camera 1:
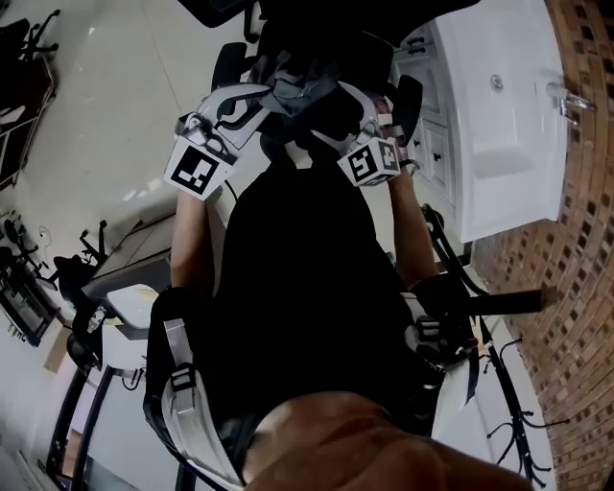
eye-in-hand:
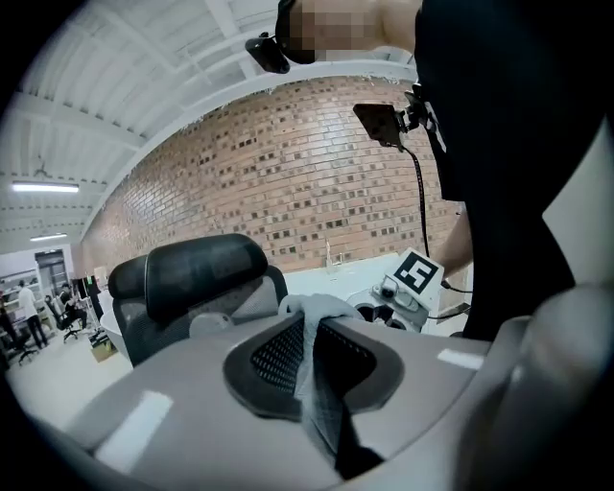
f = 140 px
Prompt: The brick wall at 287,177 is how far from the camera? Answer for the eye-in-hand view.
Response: 1003 mm

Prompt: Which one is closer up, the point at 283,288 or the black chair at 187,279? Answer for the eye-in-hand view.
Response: The black chair at 187,279

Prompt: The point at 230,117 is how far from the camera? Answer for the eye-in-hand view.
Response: 969 mm

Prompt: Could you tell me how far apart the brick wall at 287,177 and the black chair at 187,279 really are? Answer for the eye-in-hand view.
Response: 924 mm

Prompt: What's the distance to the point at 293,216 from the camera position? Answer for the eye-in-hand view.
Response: 1032 mm

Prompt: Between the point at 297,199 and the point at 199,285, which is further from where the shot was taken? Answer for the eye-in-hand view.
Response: The point at 297,199

